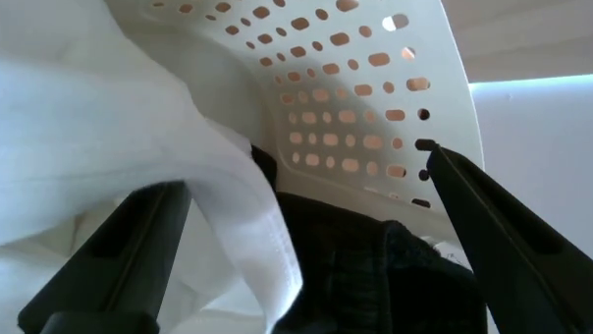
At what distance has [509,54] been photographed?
25.64 inches

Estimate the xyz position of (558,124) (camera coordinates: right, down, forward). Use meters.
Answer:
(0.530, -0.086, 0.658)

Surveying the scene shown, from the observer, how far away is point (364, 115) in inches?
16.17

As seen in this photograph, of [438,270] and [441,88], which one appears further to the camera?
[441,88]

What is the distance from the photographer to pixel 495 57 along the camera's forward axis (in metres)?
0.674

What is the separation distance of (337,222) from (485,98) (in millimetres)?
689

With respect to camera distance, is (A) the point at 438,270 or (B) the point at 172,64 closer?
(A) the point at 438,270

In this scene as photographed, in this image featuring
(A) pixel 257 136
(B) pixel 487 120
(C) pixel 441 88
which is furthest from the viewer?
(B) pixel 487 120

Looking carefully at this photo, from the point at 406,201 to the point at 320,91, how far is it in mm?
183

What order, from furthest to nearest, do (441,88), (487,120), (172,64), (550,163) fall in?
(487,120) → (550,163) → (172,64) → (441,88)

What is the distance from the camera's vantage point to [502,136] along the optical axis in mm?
728

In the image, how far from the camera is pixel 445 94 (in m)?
0.332

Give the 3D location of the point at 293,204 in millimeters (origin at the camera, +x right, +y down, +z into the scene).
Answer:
(-4, 41, 347)

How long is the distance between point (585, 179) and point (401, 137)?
1.521 ft

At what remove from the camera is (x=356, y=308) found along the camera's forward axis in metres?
0.232

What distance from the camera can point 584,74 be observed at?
63.9cm

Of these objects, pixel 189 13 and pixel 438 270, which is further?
pixel 189 13

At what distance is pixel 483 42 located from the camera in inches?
25.31

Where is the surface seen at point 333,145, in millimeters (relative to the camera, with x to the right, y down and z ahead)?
(52, -30, 464)

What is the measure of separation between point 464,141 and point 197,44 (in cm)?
35.1

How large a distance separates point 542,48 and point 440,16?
0.479 metres

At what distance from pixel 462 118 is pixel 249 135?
0.311m

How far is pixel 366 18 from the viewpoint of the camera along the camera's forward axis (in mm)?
316
